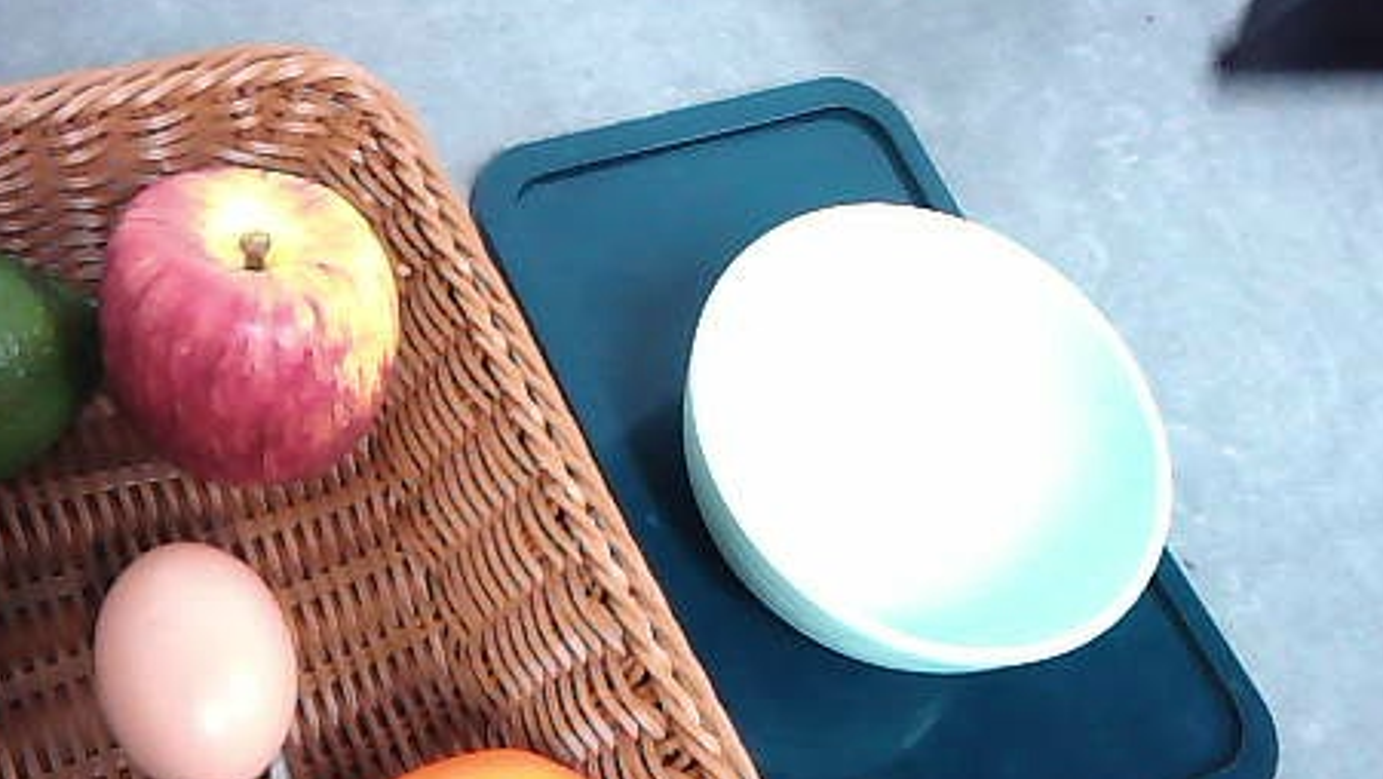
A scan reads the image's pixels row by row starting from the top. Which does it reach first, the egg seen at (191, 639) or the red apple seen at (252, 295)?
the red apple
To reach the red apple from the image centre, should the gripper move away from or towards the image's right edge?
away from
